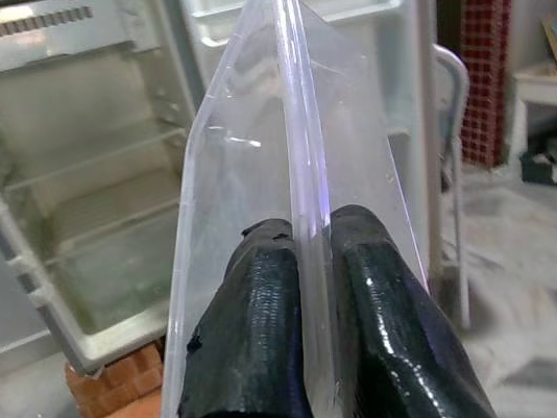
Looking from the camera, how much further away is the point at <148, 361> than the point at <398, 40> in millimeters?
about 280 mm
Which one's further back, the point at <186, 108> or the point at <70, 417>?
the point at <70, 417>
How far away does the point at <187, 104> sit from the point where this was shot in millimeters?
about 757 mm
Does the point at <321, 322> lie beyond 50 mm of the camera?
yes
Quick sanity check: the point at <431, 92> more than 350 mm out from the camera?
yes
